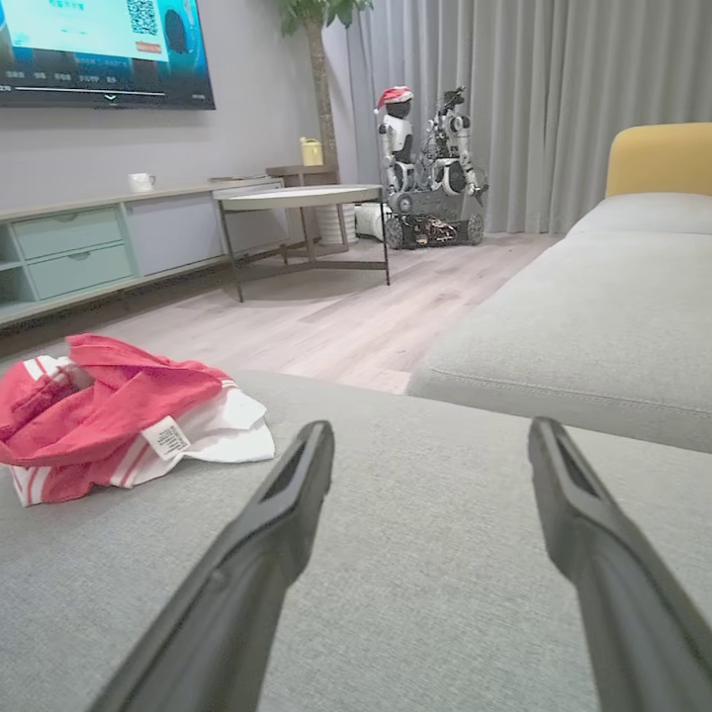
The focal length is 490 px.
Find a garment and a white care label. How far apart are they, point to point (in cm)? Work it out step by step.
Garment: at (73, 408), depth ≈ 40.0 cm
White care label: at (166, 436), depth ≈ 40.5 cm
Gap across the image ≈ 8.0 cm
Depth gap = 40.5 - 40.0 = 0.5 cm
Total distance = √(gap across the image² + depth gap²) = √(8.0² + 0.5²) = 8.0 cm
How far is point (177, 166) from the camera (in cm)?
260.5
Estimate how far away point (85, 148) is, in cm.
218.1
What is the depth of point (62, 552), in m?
0.330
